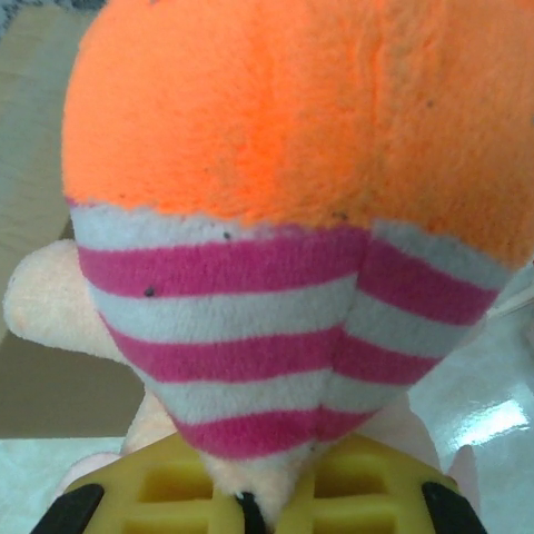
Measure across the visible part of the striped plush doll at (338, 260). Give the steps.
True span ≈ 7.7 cm
Opposite edges: (65, 260), (527, 260)
Apparent span = 527 − 65 = 462 px
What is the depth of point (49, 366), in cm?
22.2
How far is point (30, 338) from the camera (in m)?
0.086
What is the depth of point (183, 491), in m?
0.073
